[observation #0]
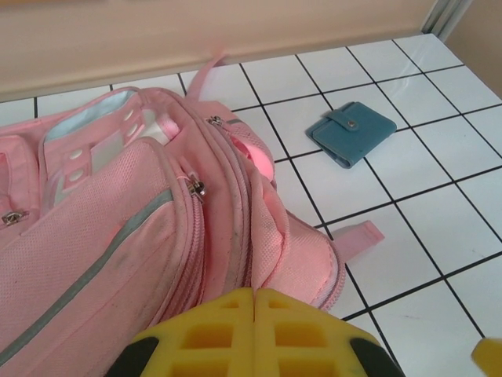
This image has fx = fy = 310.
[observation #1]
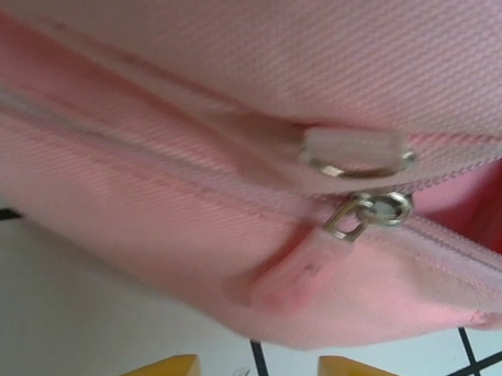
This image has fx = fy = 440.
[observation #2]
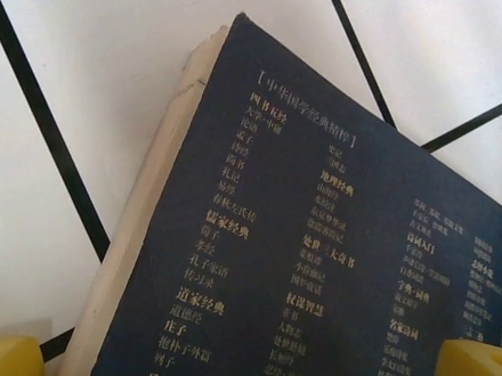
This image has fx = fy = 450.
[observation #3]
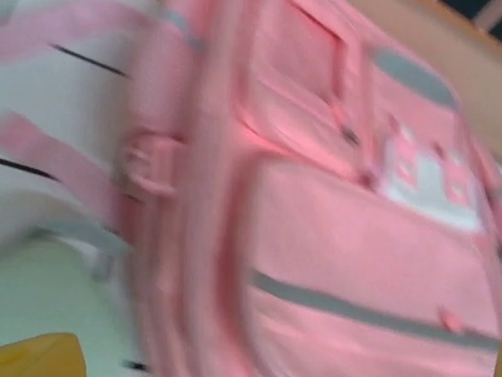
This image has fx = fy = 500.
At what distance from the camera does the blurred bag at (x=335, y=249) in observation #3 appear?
The blurred bag at (x=335, y=249) in observation #3 lies at roughly 30.9 centimeters from the camera.
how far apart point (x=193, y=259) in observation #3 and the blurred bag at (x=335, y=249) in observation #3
As the crow flies, point (x=193, y=259) in observation #3 to the blurred bag at (x=335, y=249) in observation #3 is 9.7 centimeters.
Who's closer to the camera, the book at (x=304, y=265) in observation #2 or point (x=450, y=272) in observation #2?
The book at (x=304, y=265) in observation #2 and point (x=450, y=272) in observation #2 differ in depth, and the closer of them is the book at (x=304, y=265) in observation #2.
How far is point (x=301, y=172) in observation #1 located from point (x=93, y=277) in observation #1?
Between point (x=301, y=172) in observation #1 and point (x=93, y=277) in observation #1, the distance is 9.8 centimeters.
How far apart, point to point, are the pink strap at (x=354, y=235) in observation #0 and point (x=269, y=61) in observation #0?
The distance separating the pink strap at (x=354, y=235) in observation #0 and point (x=269, y=61) in observation #0 is roughly 31.5 centimeters.
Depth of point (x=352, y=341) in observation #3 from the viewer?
The camera's distance to point (x=352, y=341) in observation #3 comes out to 28.2 centimeters.
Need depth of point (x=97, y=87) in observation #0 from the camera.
Relative to the camera, point (x=97, y=87) in observation #0 sits at a depth of 44.7 centimeters.
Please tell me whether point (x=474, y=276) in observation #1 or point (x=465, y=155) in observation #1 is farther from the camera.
Comparing how far point (x=474, y=276) in observation #1 and point (x=465, y=155) in observation #1 are from the camera, the farther is point (x=474, y=276) in observation #1.
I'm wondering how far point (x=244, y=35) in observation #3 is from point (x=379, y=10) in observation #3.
Taking depth into account, point (x=379, y=10) in observation #3 and point (x=244, y=35) in observation #3 are 19.8 centimeters apart.
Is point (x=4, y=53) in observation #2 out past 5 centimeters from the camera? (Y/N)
Y
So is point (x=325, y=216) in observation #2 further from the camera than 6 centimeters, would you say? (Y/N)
Y
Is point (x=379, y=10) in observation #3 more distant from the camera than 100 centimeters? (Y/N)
N
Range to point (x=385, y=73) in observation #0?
The camera is separated from point (x=385, y=73) in observation #0 by 51.8 centimeters.
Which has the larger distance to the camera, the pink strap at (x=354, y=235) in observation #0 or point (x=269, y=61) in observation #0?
In terms of distance to the camera, between the pink strap at (x=354, y=235) in observation #0 and point (x=269, y=61) in observation #0 the larger belongs to point (x=269, y=61) in observation #0.
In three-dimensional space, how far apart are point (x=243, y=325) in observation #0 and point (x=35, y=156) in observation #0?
Taking depth into account, point (x=243, y=325) in observation #0 and point (x=35, y=156) in observation #0 are 34.5 centimeters apart.
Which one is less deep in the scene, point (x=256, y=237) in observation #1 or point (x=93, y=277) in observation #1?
Between point (x=256, y=237) in observation #1 and point (x=93, y=277) in observation #1, the one more in the foreground is point (x=256, y=237) in observation #1.
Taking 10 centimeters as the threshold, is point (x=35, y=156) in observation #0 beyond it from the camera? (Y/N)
Y
